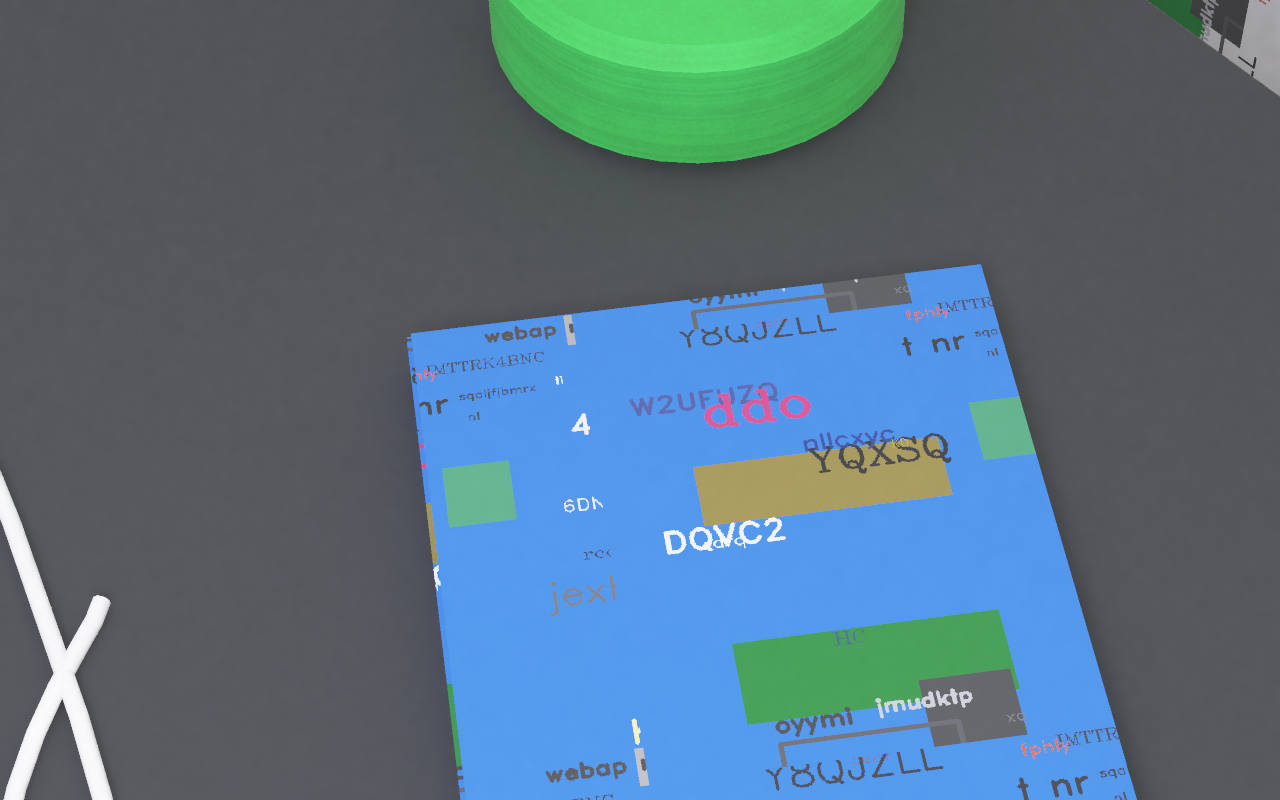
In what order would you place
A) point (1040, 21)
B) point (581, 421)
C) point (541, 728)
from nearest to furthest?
point (541, 728)
point (581, 421)
point (1040, 21)

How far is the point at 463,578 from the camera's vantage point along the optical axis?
0.54m

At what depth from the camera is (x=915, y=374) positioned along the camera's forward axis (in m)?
0.56

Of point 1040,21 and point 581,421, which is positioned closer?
point 581,421

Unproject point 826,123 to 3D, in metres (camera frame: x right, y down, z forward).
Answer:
(0.040, -0.060, 0.616)

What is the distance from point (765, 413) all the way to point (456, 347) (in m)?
0.06

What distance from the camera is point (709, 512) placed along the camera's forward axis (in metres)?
0.55

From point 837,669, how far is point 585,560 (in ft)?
0.17

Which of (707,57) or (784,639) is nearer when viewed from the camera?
(784,639)

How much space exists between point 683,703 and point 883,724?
0.04m

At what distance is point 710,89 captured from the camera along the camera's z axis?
596mm

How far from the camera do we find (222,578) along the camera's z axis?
0.55 meters

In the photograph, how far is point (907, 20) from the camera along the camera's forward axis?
64.5 centimetres

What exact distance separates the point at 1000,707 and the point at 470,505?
10.9 centimetres

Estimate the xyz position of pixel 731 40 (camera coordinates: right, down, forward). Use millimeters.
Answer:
(19, -75, 592)

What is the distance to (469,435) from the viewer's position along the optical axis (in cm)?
55.8

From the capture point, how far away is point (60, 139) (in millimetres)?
627

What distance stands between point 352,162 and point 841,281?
0.376 feet

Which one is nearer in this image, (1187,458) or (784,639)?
(784,639)

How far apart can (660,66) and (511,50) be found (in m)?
0.04

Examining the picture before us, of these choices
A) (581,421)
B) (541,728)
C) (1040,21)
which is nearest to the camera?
(541,728)

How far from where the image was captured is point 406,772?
0.52 meters

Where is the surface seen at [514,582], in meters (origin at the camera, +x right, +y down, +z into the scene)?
(-0.024, 0.034, 0.535)
